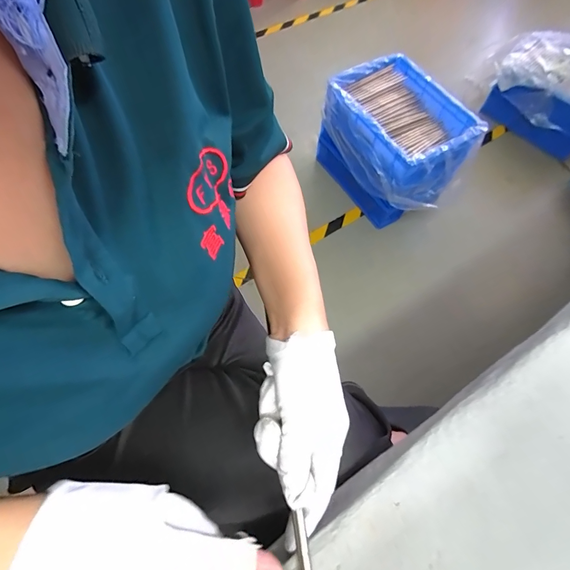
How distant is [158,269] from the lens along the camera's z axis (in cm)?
21.8

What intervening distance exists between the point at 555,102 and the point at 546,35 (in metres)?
0.239

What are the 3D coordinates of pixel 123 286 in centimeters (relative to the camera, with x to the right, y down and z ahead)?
(-8.9, 0.1, 20.4)

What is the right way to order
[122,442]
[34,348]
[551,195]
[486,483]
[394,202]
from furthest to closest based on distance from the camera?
[551,195], [394,202], [122,442], [486,483], [34,348]

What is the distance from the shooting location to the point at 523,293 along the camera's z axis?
117.9cm

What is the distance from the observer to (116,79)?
0.176 metres

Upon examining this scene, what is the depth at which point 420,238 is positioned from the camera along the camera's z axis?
1.518 m

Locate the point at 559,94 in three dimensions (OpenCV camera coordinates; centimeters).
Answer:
(92.5, -64.2, 123.6)

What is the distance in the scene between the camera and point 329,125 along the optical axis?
1.132m

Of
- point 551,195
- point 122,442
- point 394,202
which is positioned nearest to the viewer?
point 122,442

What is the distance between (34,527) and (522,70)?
5.417 feet

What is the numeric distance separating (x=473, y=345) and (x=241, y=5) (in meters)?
1.391

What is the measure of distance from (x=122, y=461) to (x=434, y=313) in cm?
136.6

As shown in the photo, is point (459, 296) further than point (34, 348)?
Yes

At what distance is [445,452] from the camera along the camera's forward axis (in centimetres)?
26.3

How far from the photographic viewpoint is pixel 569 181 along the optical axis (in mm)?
1306

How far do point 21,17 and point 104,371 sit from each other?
164mm

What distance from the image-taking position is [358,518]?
0.240 m

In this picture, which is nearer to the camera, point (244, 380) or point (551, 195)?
point (244, 380)

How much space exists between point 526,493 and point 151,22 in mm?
371

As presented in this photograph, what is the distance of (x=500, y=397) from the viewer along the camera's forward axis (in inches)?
11.24

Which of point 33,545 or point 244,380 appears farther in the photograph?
point 244,380

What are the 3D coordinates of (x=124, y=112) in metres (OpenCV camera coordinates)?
(-0.080, -0.086, 0.183)
